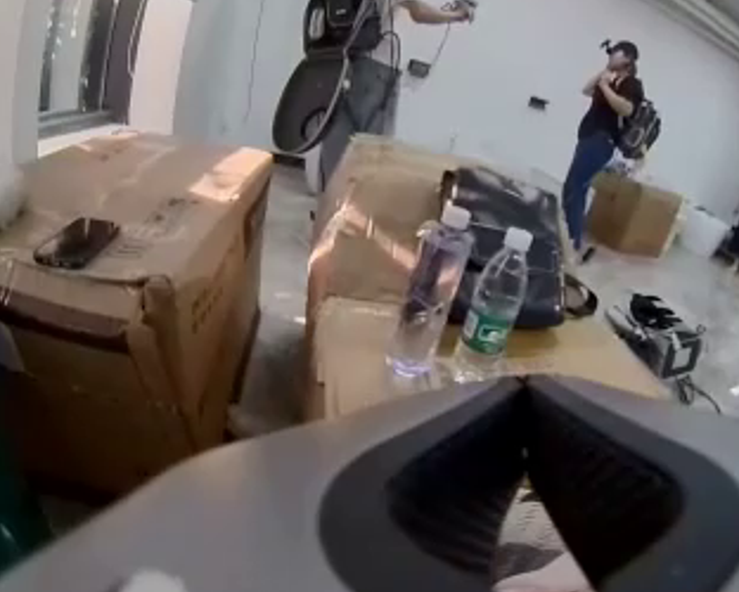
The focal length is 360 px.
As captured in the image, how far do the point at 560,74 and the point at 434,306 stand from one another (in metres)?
3.09

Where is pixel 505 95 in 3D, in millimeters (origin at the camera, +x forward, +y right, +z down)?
(2518, 1051, -1678)

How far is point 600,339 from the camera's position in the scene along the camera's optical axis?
58.7 centimetres

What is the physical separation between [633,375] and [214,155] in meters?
1.07

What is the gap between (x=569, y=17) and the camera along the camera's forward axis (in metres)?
2.08

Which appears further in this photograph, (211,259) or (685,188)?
(685,188)

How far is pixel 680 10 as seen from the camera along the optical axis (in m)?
1.72

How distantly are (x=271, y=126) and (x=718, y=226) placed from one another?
454.5 cm

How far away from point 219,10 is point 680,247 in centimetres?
452.3

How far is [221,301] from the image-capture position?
62.8 centimetres

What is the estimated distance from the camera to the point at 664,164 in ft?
8.69

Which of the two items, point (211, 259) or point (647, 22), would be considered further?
point (647, 22)

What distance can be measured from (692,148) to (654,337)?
132.08 inches

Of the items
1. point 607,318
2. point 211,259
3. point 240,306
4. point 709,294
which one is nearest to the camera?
point 211,259

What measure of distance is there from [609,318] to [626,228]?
5.538 ft

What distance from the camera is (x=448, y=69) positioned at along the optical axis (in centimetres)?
246.0

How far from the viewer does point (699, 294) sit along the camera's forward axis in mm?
1862

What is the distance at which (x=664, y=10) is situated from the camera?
1.80m

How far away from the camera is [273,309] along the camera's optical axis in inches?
54.09

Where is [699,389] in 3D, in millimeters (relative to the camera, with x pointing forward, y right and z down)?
(1052, 1267, 480)

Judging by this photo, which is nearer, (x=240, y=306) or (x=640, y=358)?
(x=240, y=306)

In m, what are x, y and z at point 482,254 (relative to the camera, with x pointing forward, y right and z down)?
(0.555, 0.177, -0.063)

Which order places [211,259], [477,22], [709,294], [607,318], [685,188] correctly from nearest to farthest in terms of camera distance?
[211,259] < [607,318] < [709,294] < [477,22] < [685,188]
